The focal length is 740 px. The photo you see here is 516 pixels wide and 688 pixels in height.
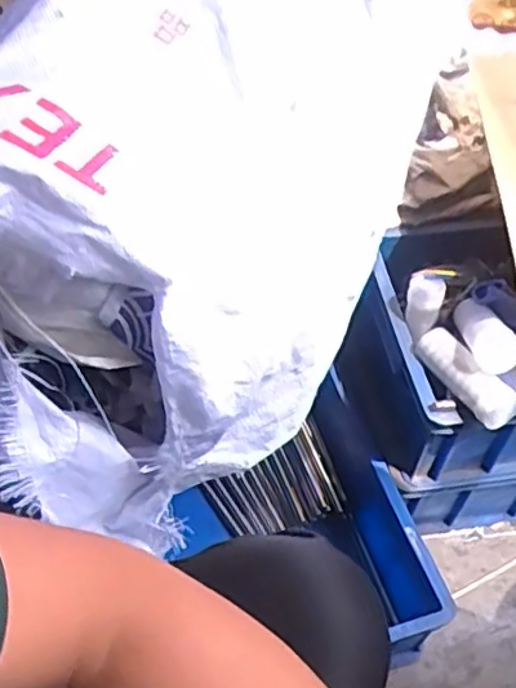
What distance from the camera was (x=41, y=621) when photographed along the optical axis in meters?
0.31

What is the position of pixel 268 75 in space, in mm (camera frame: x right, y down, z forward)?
(13, -278, 820)

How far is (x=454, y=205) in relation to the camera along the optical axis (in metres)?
0.98

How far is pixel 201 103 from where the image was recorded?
0.77m

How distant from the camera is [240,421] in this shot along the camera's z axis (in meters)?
0.72

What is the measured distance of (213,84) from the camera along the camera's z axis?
0.77m

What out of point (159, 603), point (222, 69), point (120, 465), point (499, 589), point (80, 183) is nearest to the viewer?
point (159, 603)

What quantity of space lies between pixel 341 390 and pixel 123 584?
0.66 meters

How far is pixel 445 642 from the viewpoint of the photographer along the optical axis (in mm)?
889

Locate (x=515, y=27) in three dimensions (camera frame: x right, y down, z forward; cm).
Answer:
(49.3, -59.3, 148.1)

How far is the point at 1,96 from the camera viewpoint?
0.58m

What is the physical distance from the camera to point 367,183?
0.85m

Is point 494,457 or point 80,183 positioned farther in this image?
point 494,457

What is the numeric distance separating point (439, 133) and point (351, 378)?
1.206 feet

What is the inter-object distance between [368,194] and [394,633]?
0.48m

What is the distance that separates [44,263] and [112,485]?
23.7cm

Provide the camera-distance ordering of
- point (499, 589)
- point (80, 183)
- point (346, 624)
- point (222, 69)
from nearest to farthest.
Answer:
1. point (346, 624)
2. point (80, 183)
3. point (222, 69)
4. point (499, 589)

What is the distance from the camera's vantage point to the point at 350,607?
440 millimetres

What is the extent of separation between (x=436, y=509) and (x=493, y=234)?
0.37 meters

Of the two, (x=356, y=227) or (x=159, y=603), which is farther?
(x=356, y=227)

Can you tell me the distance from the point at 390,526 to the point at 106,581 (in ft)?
2.02

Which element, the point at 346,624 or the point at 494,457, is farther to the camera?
the point at 494,457

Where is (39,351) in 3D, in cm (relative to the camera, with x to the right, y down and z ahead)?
(-19.9, 1.0, 68.5)
